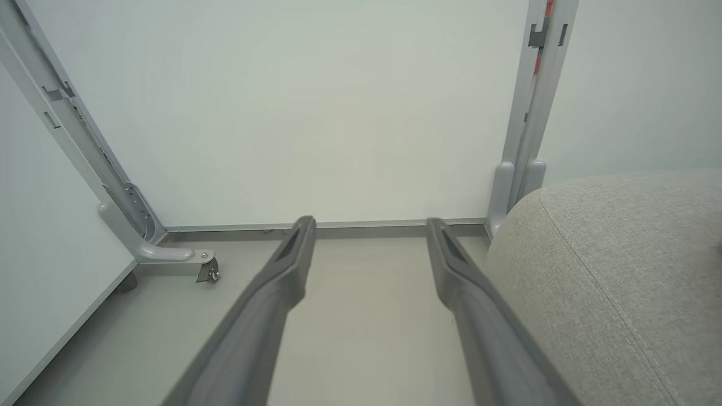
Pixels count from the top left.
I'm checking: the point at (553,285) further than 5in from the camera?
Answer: Yep.
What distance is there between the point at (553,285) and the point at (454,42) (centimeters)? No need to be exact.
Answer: About 43cm.
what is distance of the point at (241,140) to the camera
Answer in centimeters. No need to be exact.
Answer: About 64cm.
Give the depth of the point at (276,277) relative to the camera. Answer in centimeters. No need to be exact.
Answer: About 8cm.
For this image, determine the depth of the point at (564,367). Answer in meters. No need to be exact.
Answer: About 0.24m.
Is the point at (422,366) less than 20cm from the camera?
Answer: Nope.
